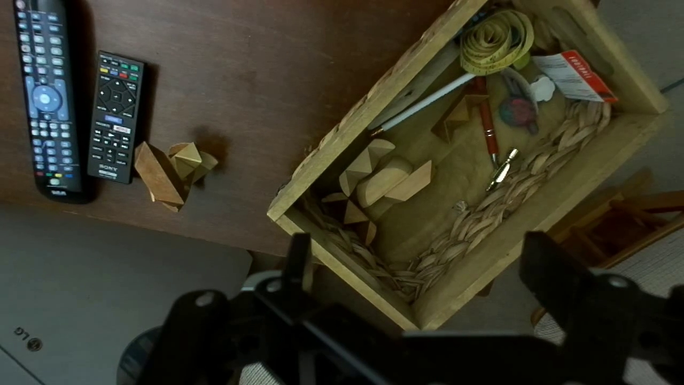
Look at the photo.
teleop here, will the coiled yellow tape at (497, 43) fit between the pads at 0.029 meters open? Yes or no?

no

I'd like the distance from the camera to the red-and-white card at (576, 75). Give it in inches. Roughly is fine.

about 14 inches

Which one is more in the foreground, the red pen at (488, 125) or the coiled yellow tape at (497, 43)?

the coiled yellow tape

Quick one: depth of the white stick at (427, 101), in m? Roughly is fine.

about 0.40 meters

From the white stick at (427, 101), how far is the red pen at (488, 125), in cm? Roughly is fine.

about 8 centimeters

